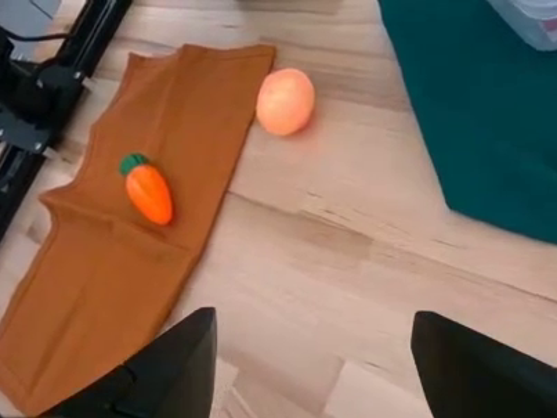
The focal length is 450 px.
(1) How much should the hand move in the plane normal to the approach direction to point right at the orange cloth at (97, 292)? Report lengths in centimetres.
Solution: 19 to the left, 15 down
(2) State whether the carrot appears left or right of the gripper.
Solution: left
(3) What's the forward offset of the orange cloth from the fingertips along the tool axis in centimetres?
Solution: 33
